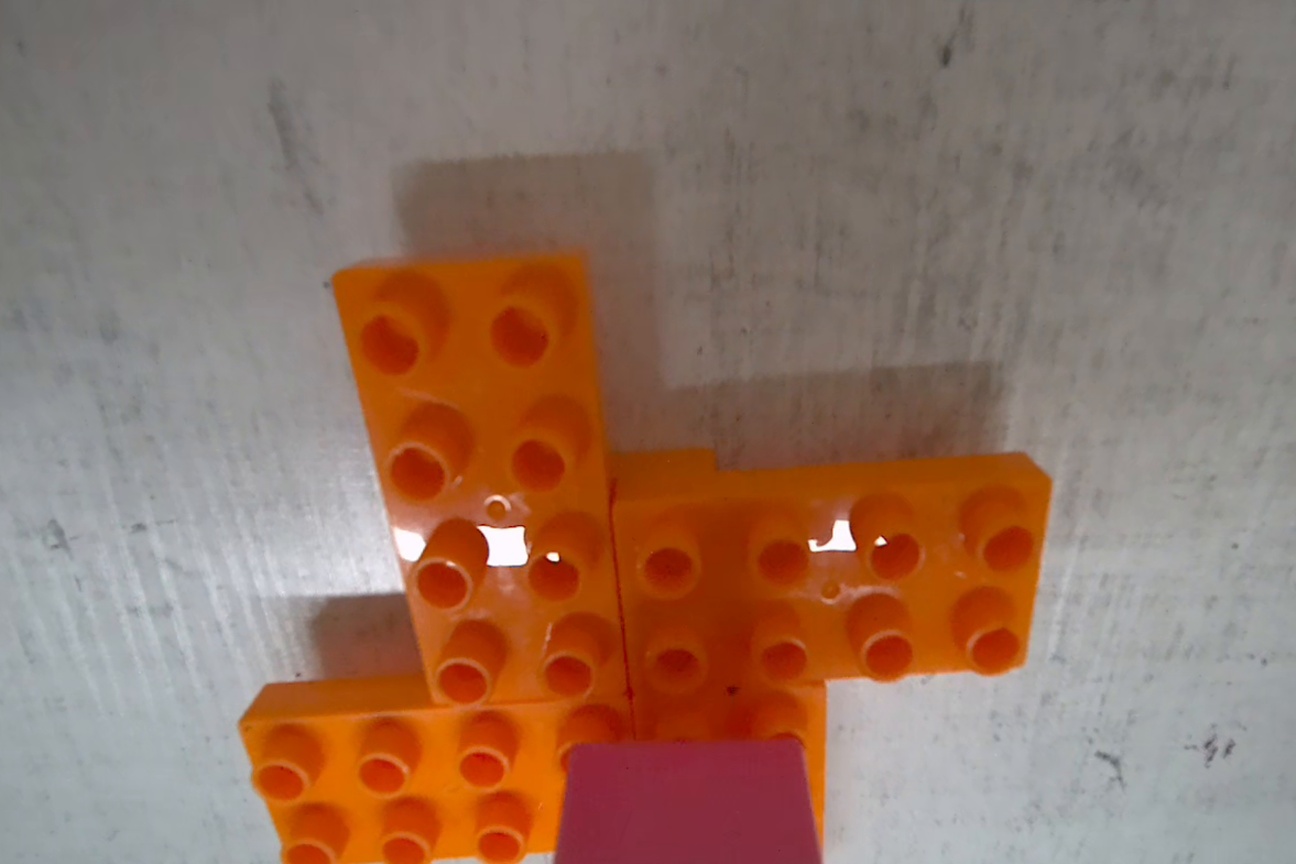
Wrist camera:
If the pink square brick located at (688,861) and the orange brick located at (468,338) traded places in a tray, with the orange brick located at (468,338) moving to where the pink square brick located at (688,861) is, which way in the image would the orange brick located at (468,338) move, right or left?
Right.
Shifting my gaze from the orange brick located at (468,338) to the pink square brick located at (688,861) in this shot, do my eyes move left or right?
Right.
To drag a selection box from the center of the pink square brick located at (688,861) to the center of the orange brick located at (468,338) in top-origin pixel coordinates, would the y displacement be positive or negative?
Negative.
